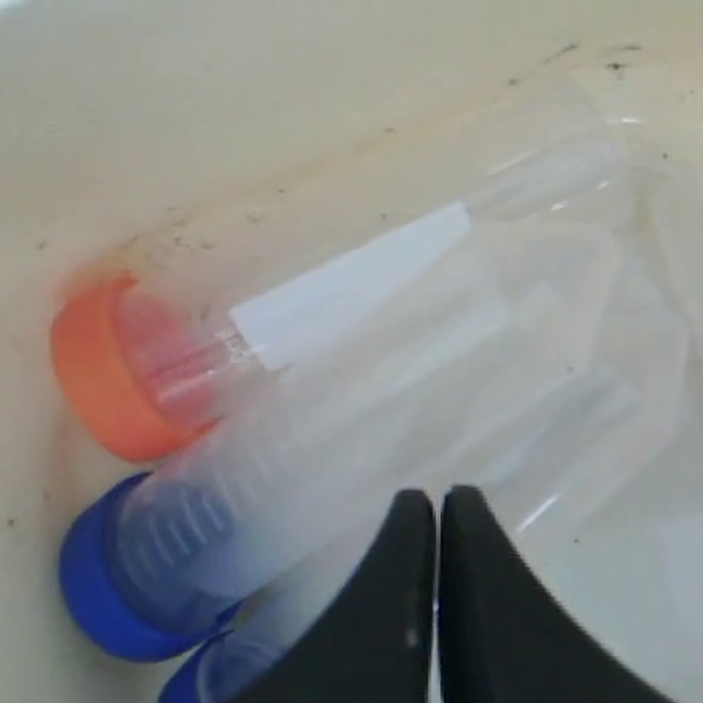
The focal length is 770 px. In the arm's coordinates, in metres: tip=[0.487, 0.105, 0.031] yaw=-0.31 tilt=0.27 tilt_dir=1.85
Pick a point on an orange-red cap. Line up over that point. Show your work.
Orange-red cap: at (113, 405)
Spot straight below the gripper: (456, 502)
Offset right in the image ≈ -0.059 m
Offset up in the image ≈ 0.018 m
Image right, in the arm's axes = (cos(yaw), sin(yaw)) = (cos(-0.31), sin(-0.31)) = (0.952, -0.305)
Image up, in the arm's axes = (-sin(yaw), cos(yaw)) = (0.305, 0.952)
Move = offset right × image right + offset up × image up = -0.059 × (0.952, -0.305) + 0.018 × (0.305, 0.952) = (-0.051, 0.035) m
Goal = tip + move = (0.487, 0.105) + (-0.051, 0.035) = (0.436, 0.140) m
Distance to move = √((-0.051)² + 0.035²) = 0.062 m
Lined up to begin with (within 0.02 m)? 0.062 ≥ 0.02, so no
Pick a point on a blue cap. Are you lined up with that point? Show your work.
Blue cap: at (92, 597)
Spot straight below the gripper: (456, 502)
Offset right in the image ≈ -0.061 m
Offset up in the image ≈ -0.015 m
Image right, in the arm's axes = (cos(yaw), sin(yaw)) = (cos(-0.31), sin(-0.31)) = (0.952, -0.305)
Image up, in the arm's axes = (-sin(yaw), cos(yaw)) = (0.305, 0.952)
Move = offset right × image right + offset up × image up = -0.061 × (0.952, -0.305) + (-0.015) × (0.305, 0.952) = (-0.063, 0.004) m
Goal = tip + move = (0.487, 0.105) + (-0.063, 0.004) = (0.424, 0.109) m
Distance to move = √((-0.063)² + 0.004²) = 0.063 m
Lined up (within 0.02 m)? 0.063 ≥ 0.02, so no
